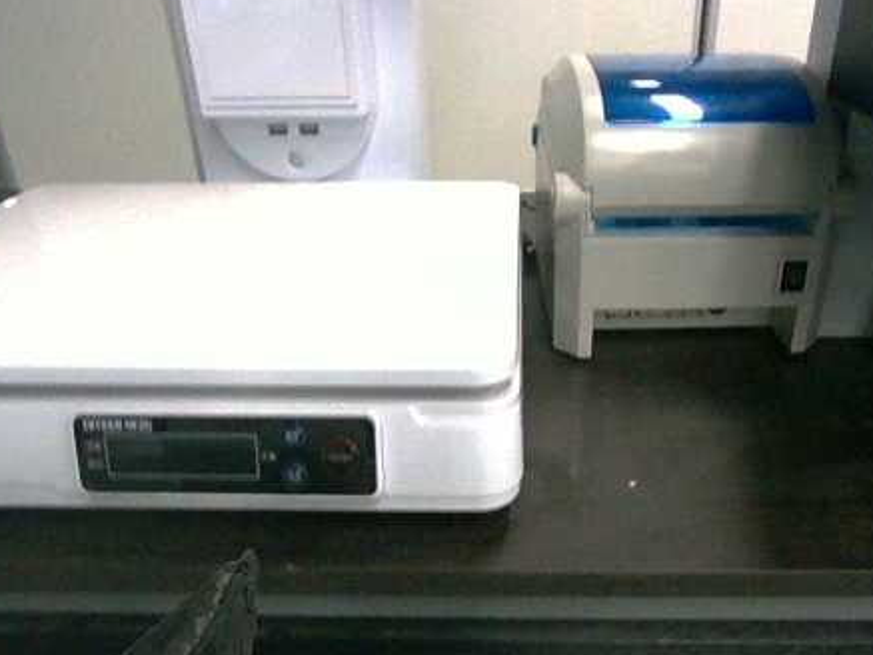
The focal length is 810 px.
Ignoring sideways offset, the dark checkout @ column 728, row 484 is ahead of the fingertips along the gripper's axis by 265 millimetres.
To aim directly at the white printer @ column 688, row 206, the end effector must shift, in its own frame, down.
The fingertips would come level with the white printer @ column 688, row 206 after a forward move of 399 millimetres.
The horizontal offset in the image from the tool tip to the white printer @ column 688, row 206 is 96 millimetres to the right.
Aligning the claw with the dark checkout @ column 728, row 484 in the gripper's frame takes 104 millimetres to the right and 176 millimetres down.
